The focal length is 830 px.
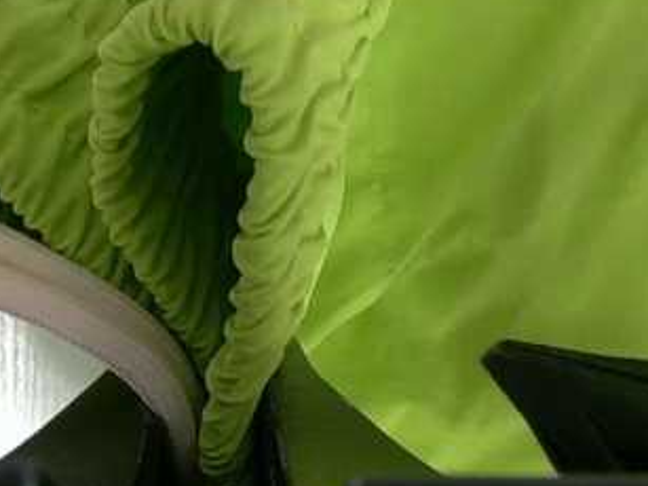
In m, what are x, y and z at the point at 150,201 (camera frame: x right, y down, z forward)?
(-0.023, -0.005, 0.108)

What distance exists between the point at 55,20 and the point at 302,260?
49 mm

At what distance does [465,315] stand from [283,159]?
270 millimetres

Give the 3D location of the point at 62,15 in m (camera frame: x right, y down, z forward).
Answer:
(-0.037, -0.032, 0.112)

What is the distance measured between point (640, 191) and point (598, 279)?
4.3cm

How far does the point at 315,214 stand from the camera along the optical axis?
103 millimetres

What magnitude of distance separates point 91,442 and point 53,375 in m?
0.256

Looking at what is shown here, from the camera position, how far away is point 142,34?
91 millimetres

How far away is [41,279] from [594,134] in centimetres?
30.2

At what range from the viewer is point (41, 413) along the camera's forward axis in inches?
12.71

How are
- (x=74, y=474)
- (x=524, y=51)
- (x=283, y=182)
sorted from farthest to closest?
1. (x=524, y=51)
2. (x=283, y=182)
3. (x=74, y=474)

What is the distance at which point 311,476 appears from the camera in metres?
0.074

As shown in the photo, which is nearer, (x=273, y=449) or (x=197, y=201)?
(x=273, y=449)

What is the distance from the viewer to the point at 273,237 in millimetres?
96

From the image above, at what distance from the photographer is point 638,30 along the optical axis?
35.9 cm

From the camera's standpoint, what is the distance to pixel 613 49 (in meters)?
0.355

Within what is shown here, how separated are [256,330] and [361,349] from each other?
23.5 centimetres

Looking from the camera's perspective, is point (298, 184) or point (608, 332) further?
point (608, 332)

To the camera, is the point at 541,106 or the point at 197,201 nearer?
the point at 197,201

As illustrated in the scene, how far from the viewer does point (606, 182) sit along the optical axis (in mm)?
370

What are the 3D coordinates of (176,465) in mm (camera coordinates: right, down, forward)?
(-18, 27, 99)

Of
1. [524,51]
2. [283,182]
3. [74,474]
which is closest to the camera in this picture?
[74,474]

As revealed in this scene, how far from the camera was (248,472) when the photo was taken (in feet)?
0.334
